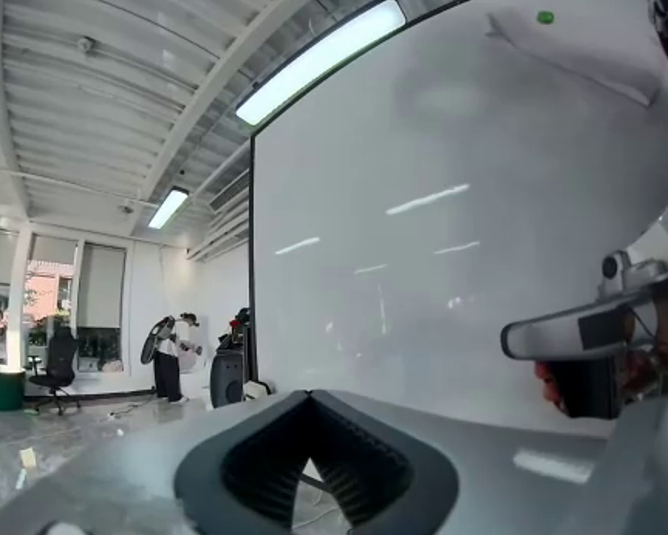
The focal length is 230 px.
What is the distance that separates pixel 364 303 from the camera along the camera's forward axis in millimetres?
367

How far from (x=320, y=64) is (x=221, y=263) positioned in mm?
3187

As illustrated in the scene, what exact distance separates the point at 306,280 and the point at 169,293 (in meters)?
3.87

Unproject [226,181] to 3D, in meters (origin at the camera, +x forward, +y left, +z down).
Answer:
(2.390, 1.205, -0.993)

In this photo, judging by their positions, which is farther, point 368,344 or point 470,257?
point 368,344

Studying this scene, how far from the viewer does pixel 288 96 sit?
122.9 centimetres

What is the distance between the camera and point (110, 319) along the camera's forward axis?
241.7 cm

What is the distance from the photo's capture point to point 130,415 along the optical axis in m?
1.89

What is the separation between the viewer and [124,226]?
2.54 metres

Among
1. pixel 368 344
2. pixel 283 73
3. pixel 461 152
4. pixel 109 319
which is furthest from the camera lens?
pixel 109 319

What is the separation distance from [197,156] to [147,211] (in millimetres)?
1283

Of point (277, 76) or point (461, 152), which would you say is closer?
point (461, 152)

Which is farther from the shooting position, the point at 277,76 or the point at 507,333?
the point at 277,76

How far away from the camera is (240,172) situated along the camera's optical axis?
2293 mm

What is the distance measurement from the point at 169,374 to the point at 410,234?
357.0 centimetres

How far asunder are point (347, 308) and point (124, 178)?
295.7 cm

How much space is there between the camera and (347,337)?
14.86 inches

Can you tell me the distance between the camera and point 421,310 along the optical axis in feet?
1.03

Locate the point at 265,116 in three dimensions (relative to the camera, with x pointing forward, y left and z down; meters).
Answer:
(1.343, 0.431, -1.007)

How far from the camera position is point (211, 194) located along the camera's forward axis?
2.55 metres

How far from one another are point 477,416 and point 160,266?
4.19 metres

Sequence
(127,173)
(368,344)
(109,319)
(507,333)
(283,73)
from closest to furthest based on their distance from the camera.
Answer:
(507,333), (368,344), (283,73), (127,173), (109,319)

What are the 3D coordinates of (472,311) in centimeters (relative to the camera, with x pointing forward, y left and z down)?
(27.5, -17.4, 5.4)
